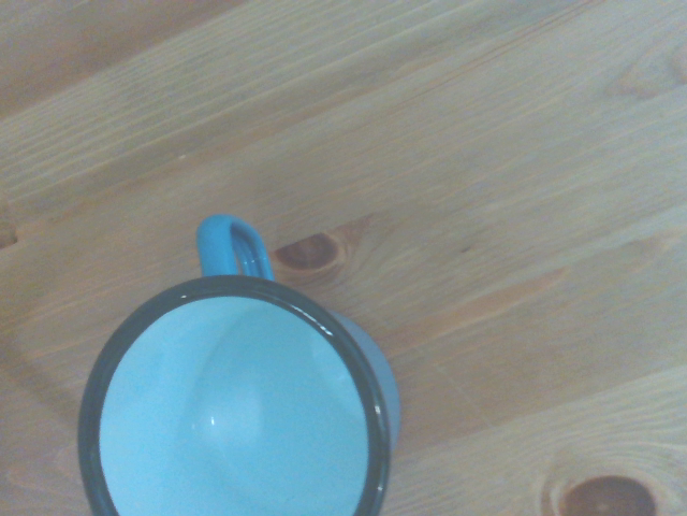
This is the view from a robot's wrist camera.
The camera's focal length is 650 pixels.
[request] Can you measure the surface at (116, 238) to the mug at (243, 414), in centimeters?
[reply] 9.5 centimeters
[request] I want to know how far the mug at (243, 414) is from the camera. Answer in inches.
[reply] 9.9 inches
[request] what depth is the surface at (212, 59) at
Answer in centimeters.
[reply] 28.0 centimeters
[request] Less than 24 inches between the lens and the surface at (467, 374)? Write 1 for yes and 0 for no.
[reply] 1
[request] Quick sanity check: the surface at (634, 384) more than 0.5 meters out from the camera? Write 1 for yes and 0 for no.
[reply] 0
